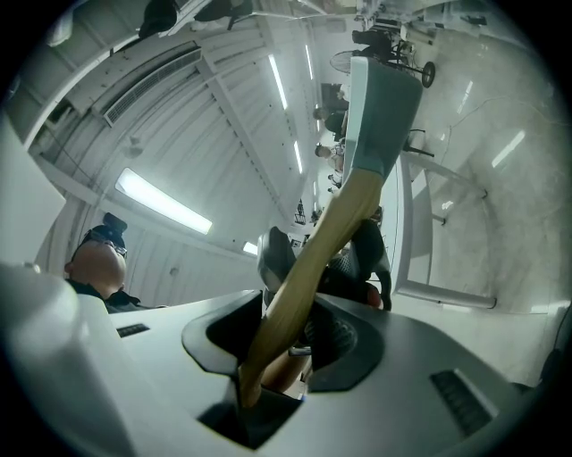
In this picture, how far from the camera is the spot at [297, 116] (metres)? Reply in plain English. Estimated at 3.48 m.
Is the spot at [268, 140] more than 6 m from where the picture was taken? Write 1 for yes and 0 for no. 0
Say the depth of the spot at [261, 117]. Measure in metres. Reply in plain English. Its depth is about 2.39 m.
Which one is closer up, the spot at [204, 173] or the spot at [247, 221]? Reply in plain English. The spot at [204, 173], I think.
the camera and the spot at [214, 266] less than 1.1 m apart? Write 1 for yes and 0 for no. 0
